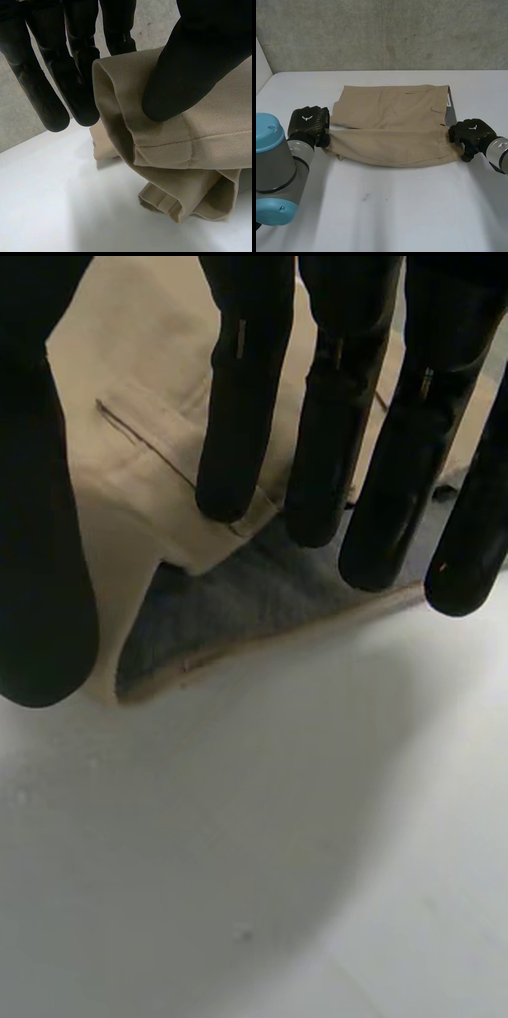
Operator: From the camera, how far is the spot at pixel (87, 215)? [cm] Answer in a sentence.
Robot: I'd say 21.8 cm.
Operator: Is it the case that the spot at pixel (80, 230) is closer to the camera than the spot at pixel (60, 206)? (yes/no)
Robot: yes
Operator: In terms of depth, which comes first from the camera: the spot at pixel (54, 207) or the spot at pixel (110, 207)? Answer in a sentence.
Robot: The spot at pixel (110, 207) is closer to the camera.
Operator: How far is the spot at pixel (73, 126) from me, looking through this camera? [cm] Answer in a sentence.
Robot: The spot at pixel (73, 126) sits about 55.9 cm away.
